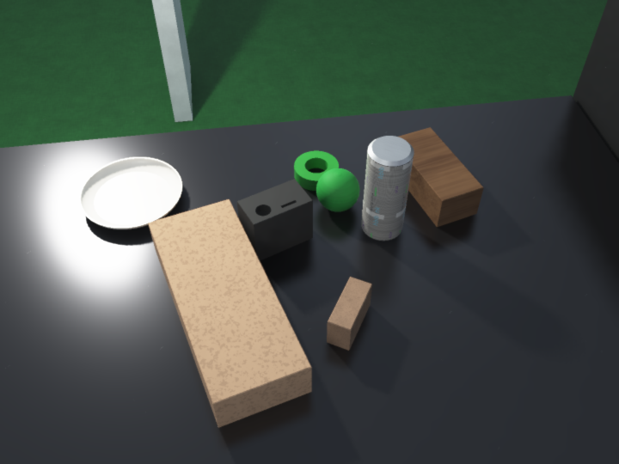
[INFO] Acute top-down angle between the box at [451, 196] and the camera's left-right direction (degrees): 67
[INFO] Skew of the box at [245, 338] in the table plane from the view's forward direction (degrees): 23
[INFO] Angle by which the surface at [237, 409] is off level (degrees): 90
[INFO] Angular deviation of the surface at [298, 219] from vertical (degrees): 0
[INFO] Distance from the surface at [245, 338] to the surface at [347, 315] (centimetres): 11.3
